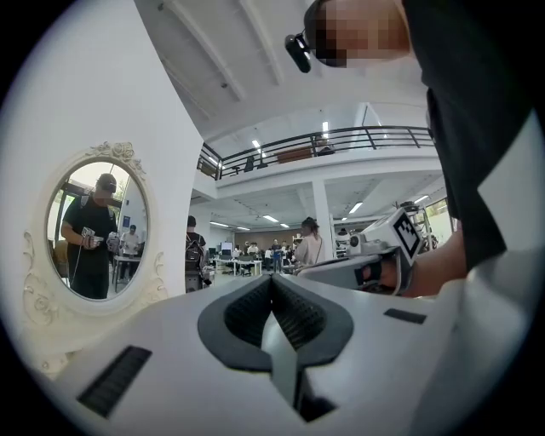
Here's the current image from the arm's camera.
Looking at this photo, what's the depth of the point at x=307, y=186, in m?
around 2.47 m
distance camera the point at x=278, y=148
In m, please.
around 2.87 m
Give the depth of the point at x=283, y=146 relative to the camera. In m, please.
around 2.97 m
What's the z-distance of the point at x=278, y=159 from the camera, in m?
around 2.83 m
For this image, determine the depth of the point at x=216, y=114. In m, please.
around 3.41 m
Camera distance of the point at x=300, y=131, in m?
around 3.81 m
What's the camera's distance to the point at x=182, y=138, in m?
around 0.67 m
